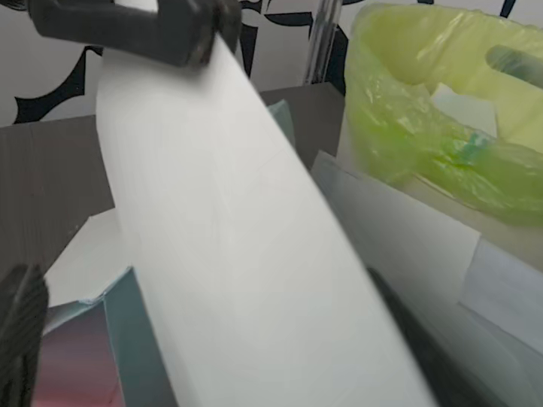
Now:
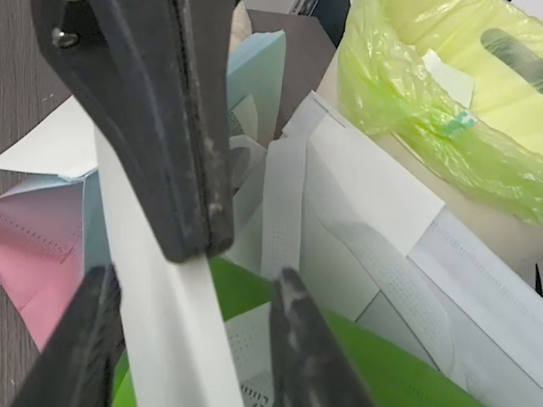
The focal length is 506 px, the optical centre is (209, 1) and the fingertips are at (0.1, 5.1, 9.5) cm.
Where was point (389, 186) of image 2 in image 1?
[422, 231]
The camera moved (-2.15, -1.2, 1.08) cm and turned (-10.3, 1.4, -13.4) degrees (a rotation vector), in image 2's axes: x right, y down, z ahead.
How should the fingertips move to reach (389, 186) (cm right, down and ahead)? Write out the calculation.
In image 1: (422, 231)
Lens distortion: small
With the camera's turn undone = (422, 231) rotated by (10.3, -1.4, 13.4) degrees = (350, 165)
Shift in x = 350 − 389 = -39 px
Pixels from centre = 350 − 209 = 141 px
Depth = (focal length × move right − pixels from centre × move ahead) / shift = (506 × (-2.15) − 141 × 1.08) / (-39) = (-1087.9 − 152.28) / (-39) = -1240.18 / (-39) = 31.8 cm
Right of the camera ≈ 11.4 cm
Down from the camera ≈ 10.9 cm
Offset = (right, down, depth) − fingertips = (11.4, 10.9, 31.8) − (0.1, 5.1, 9.5) = (11.3, 5.8, 22.3) cm
Between the fingers? no
